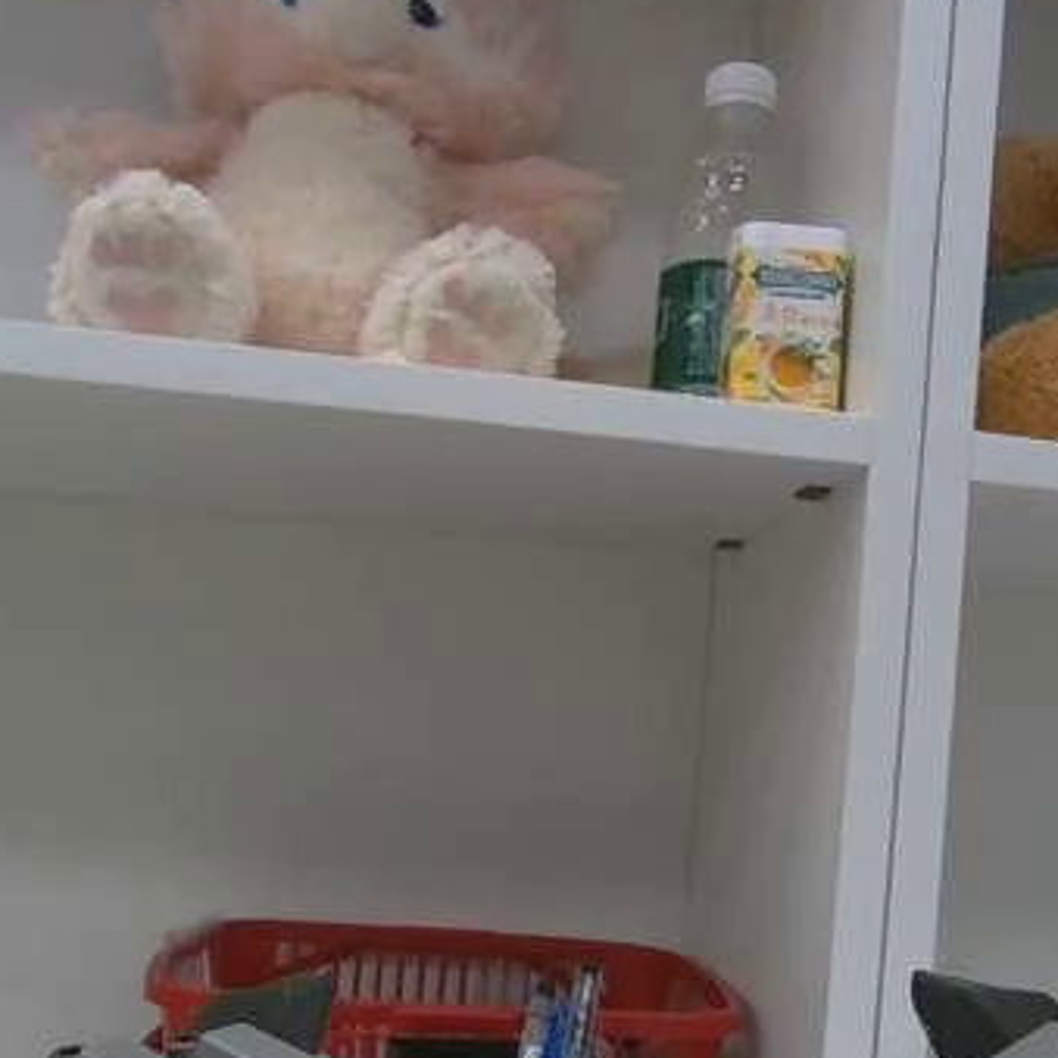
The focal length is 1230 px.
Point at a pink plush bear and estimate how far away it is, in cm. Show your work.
Pixel: (347, 191)
Opposite edges: (46, 121), (593, 176)
Apparent size = sqrt((593 - 46)^2 + (176 - 121)^2) = 550 px
Real size: about 23.5 cm
Distance from the camera = focal length * real size / apparent size = 1230 * 23.5 / 550 = 52.6 cm
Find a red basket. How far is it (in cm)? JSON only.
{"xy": [488, 972], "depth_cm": 64.1}
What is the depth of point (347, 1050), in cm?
46.2
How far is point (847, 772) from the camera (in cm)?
43.4
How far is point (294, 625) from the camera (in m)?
0.644
